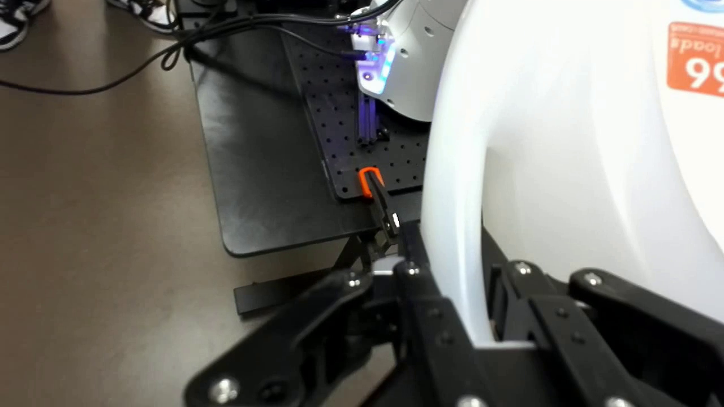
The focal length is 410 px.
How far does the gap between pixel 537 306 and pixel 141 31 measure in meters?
1.888

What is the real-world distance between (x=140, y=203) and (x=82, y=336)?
15.94 inches

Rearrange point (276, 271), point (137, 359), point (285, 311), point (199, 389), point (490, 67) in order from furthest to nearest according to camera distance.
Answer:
1. point (276, 271)
2. point (137, 359)
3. point (490, 67)
4. point (285, 311)
5. point (199, 389)

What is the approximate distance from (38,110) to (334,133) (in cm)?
130.2

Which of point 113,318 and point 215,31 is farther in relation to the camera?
point 113,318

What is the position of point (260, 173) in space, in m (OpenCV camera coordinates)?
(-0.136, -0.040, 0.538)

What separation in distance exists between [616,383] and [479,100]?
10.4cm

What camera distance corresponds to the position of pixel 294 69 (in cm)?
60.8

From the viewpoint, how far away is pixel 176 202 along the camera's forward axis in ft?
4.340

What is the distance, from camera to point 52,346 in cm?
106.8

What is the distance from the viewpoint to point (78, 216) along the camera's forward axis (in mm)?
1231

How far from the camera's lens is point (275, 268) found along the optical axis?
128.5 cm

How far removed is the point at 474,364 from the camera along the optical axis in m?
0.079

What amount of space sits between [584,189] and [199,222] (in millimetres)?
1290

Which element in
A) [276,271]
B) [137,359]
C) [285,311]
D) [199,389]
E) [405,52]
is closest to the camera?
[199,389]

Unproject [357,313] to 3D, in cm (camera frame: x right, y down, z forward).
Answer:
(-0.2, 3.0, 11.5)

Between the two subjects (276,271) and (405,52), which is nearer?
(405,52)

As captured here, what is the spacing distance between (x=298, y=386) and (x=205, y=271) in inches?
49.60

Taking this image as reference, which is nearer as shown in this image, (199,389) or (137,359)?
(199,389)

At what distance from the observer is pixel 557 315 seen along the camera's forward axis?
97mm

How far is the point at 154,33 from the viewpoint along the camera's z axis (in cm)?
161.5

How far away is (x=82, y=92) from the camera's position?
55.18 inches

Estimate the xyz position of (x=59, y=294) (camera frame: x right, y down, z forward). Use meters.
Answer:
(-0.828, 0.243, 1.125)
